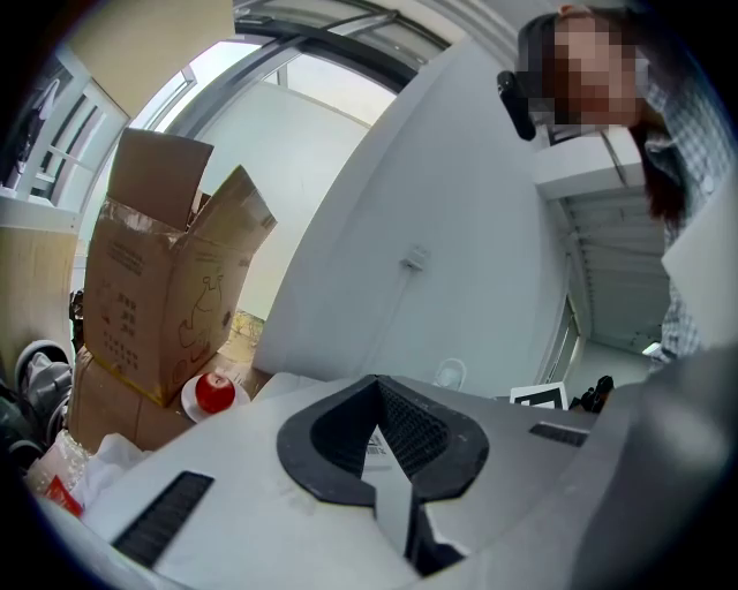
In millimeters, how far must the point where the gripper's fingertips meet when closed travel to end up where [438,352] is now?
680

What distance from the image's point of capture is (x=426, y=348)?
0.670 meters

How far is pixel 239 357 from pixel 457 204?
98.8 centimetres

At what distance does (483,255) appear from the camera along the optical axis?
73.1 cm

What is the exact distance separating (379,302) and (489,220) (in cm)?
69.1

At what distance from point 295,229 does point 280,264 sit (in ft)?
0.562

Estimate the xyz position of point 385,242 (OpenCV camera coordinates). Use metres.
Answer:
(0.049, -0.166, 0.570)

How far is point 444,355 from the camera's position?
0.708m

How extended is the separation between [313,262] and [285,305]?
150mm

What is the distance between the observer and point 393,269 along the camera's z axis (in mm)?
589

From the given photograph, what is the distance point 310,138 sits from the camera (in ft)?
2.308

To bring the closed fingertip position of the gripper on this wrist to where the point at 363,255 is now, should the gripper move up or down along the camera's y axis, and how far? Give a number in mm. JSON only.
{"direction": "up", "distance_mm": 172}

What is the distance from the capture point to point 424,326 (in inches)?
25.85

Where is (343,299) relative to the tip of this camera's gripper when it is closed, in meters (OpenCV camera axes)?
(-0.097, -0.031, 0.433)

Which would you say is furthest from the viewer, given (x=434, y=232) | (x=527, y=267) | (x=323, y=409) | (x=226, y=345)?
(x=527, y=267)

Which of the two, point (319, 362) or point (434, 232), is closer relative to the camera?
point (319, 362)

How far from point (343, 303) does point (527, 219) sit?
1268mm

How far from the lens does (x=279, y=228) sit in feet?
2.316

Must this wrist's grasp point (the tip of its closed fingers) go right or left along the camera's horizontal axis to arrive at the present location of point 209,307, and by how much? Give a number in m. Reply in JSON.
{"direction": "left", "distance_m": 0.356}

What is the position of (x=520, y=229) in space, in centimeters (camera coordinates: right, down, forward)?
(91.2, -38.0, 83.5)

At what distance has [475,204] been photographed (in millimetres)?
687

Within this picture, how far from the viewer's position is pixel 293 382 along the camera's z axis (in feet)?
1.325

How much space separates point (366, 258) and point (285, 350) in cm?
38.5

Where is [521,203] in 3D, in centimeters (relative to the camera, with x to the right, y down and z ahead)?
(95.7, -56.5, 82.7)

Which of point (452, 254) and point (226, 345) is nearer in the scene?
point (226, 345)

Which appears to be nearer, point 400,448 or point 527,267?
point 400,448

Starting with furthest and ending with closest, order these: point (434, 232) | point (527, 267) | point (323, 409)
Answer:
point (527, 267), point (434, 232), point (323, 409)
